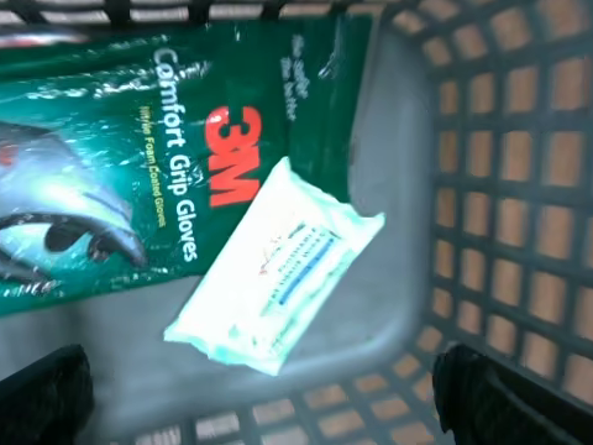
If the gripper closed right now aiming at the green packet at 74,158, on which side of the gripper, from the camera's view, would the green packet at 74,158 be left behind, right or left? left
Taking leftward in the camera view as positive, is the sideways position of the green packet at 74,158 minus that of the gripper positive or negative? positive
